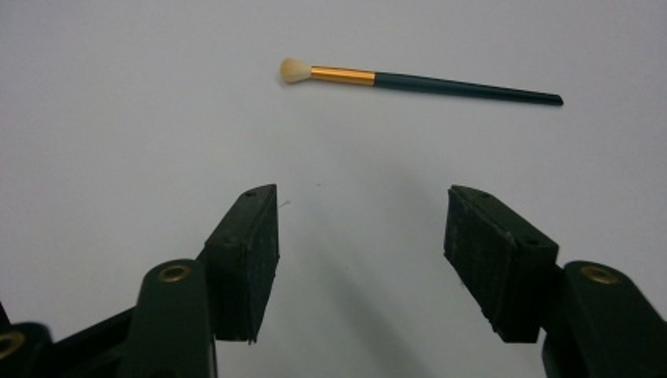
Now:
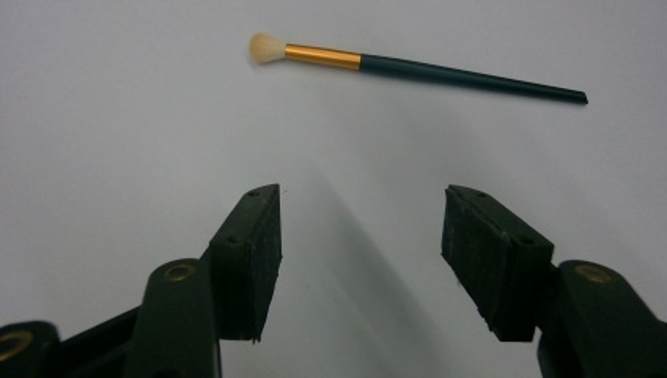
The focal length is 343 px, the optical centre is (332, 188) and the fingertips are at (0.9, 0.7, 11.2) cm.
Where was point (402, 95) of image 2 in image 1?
[412, 104]
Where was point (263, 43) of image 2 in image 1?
[292, 66]
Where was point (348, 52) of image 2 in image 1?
[364, 71]
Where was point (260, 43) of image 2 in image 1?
[289, 66]
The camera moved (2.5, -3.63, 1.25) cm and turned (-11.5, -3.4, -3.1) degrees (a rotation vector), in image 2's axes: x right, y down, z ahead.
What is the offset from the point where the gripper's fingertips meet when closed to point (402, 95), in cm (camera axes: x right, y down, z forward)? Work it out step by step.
Same point in image 1: (412, 104)
Lens distortion: small
Corrected for the turn = (412, 104) rotated by (11.5, 3.4, 3.1) degrees = (447, 30)
Parallax in y = 30 - 95 = -65 px
Pixels from centre = 30 - 188 = -158 px
Depth = (focal length · move down - pixels from centre · move ahead) / parallax = (343 · (-3.63) - (-158) · 1.25) / (-65) = (-1245.09 - (-197.5)) / (-65) = -1047.59 / (-65) = 16.1 cm
Right of the camera = (x - centre x) · depth / focal length = (402 - 332) · 16.1 / 343 = 3.3 cm
Down from the camera = (y - centre y) · depth / focal length = (95 - 188) · 16.1 / 343 = -4.4 cm
From the fingertips = (right, down, depth) - fingertips = (3.3, -4.4, 16.1) - (0.9, 0.7, 11.2) = (2.4, -5.1, 4.9) cm
Would the fingertips close on that exact spot? no
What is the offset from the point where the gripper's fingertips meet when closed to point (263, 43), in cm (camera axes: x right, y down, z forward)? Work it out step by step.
Same point in image 1: (292, 66)
Lens distortion: small
Corrected for the turn = (292, 66) rotated by (11.5, 3.4, 3.1) degrees = (319, -20)
Parallax in y = -20 - 43 = -63 px
Pixels from centre = -20 - 188 = -208 px
Depth = (focal length · move down - pixels from centre · move ahead) / parallax = (343 · (-3.63) - (-208) · 1.25) / (-63) = (-1245.09 - (-260)) / (-63) = -985.09 / (-63) = 15.6 cm
Right of the camera = (x - centre x) · depth / focal length = (263 - 332) · 15.6 / 343 = -3.1 cm
Down from the camera = (y - centre y) · depth / focal length = (43 - 188) · 15.6 / 343 = -6.6 cm
From the fingertips = (right, down, depth) - fingertips = (-3.1, -6.6, 15.6) - (0.9, 0.7, 11.2) = (-4.0, -7.3, 4.4) cm
Would the fingertips close on that exact spot? no
